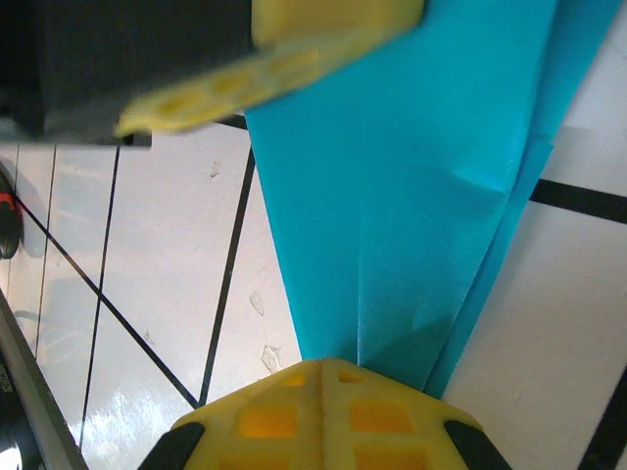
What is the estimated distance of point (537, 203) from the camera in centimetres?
6.7

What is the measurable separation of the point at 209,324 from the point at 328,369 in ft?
0.211

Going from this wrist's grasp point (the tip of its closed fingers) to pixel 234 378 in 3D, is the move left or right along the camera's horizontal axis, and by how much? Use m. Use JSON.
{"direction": "left", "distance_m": 0.027}

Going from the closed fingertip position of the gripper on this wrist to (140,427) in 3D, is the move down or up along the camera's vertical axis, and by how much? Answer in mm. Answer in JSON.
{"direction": "down", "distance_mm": 49}

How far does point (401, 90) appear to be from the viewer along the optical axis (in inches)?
3.05

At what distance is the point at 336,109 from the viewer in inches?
3.51

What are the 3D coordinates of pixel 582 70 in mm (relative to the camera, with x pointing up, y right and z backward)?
(27, 43, -61)

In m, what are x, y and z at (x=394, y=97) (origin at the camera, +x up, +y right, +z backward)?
(0.029, 0.017, -0.079)

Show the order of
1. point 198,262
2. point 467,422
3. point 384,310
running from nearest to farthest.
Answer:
point 467,422 < point 384,310 < point 198,262

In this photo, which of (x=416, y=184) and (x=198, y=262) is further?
(x=198, y=262)

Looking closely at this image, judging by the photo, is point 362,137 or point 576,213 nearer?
point 576,213

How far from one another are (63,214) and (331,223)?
0.717 ft

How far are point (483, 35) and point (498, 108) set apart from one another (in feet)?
0.042

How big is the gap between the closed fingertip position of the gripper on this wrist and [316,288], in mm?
22

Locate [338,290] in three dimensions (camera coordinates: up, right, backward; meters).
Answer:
(-0.012, 0.006, -0.092)

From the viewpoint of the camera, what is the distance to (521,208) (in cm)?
6.7

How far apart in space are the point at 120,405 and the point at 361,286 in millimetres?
157

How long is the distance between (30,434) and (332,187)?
33.1 centimetres

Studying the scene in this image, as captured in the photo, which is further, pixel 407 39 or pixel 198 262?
pixel 198 262

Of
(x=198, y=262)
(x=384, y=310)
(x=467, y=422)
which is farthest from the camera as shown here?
(x=198, y=262)

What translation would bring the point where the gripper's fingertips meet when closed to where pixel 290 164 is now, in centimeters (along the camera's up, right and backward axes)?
(5.4, -0.8, -0.7)

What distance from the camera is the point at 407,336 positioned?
0.081m

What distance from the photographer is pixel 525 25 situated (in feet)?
0.206

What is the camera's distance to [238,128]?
122mm

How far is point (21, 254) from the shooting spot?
314mm

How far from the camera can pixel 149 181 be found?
16.2 cm

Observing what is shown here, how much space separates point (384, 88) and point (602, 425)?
0.071 m
